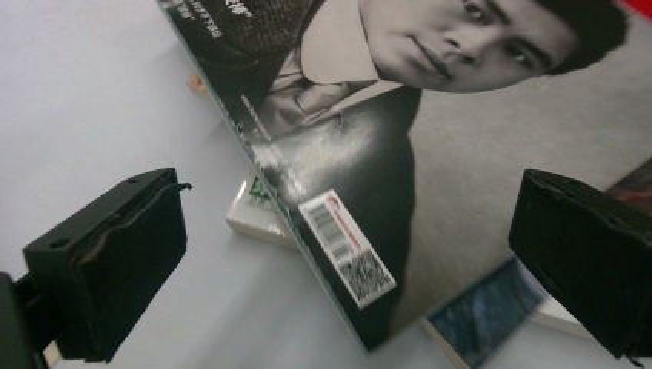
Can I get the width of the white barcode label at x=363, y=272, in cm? About 1.4 cm.
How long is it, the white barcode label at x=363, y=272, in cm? About 4.0 cm.
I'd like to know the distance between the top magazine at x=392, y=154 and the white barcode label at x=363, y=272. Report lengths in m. About 0.048 m.
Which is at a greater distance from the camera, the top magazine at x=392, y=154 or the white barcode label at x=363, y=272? The top magazine.
